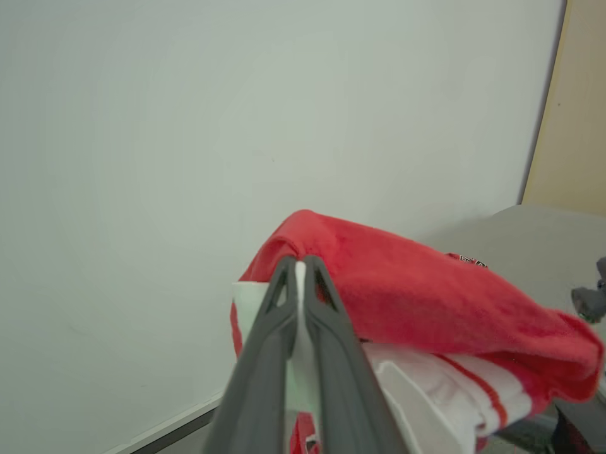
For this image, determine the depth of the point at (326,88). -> 670 millimeters
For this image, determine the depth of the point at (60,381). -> 479 millimeters
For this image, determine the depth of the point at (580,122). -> 1253 millimeters
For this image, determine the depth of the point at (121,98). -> 451 millimeters
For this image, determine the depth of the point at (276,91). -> 602 millimeters
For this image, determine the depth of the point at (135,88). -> 458 millimeters
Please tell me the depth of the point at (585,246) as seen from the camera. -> 760 millimeters
